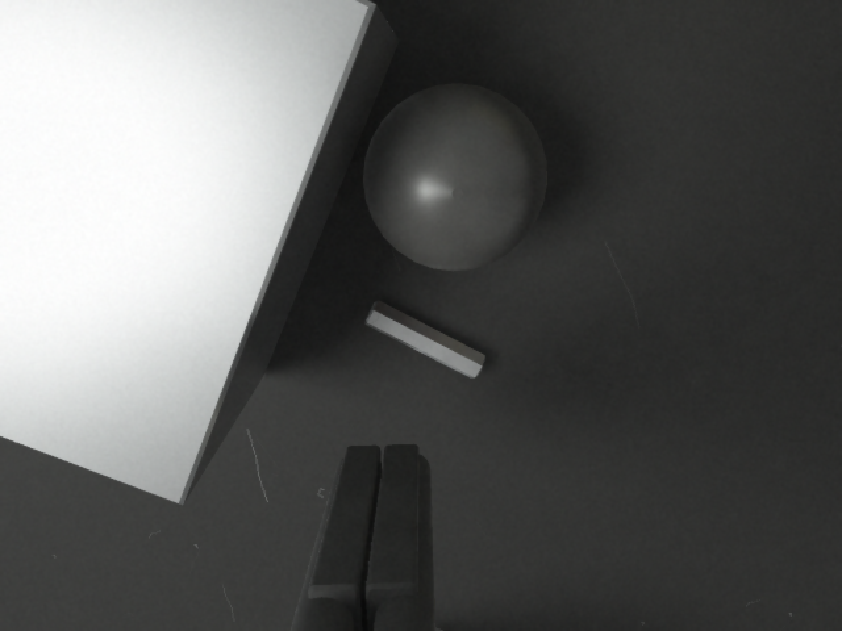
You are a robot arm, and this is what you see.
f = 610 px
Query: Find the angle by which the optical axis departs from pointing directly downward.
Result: 20°
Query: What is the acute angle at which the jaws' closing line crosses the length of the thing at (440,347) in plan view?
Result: 30°
